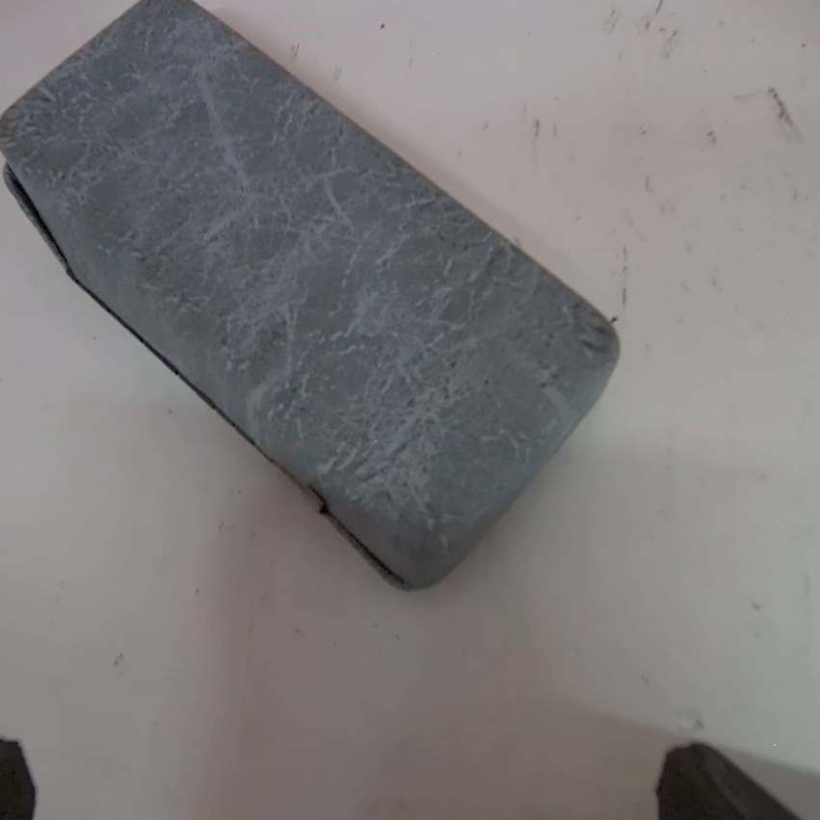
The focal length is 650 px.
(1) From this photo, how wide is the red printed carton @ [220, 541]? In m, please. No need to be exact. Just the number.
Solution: Red printed carton not found
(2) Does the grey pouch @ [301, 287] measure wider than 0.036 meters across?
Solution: Yes
